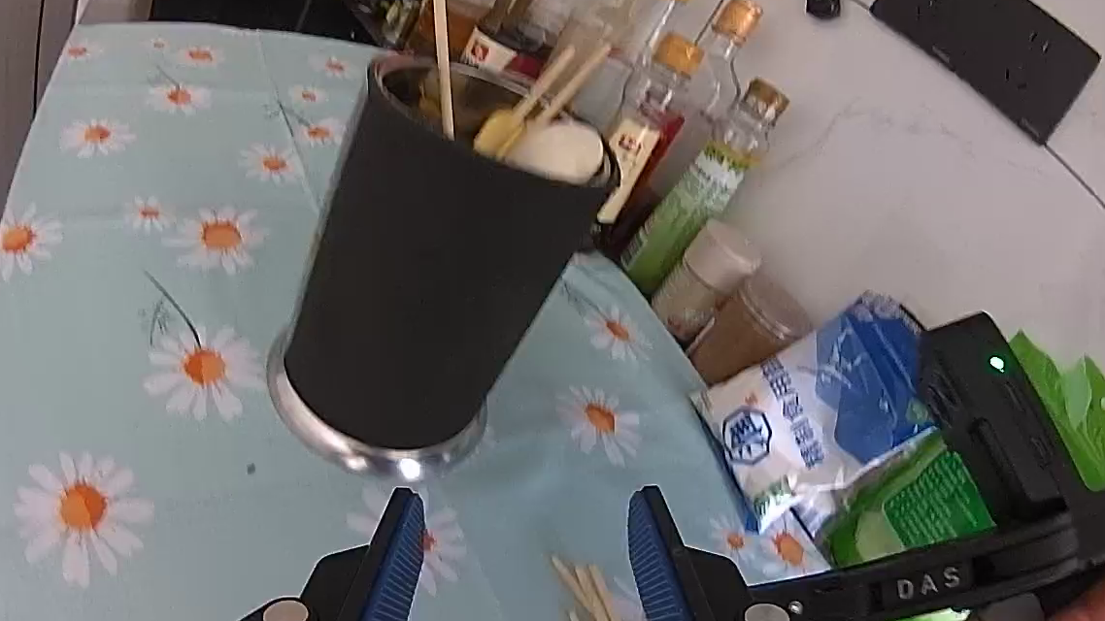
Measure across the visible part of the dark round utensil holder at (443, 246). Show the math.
Real size ≈ 17.8 cm
Edges: (385, 450), (506, 83)
Apparent size = √((506 − 385)² + (450 − 83)²) = 386 px
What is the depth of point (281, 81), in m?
0.504
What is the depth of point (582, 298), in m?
0.465
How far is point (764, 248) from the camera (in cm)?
47.2
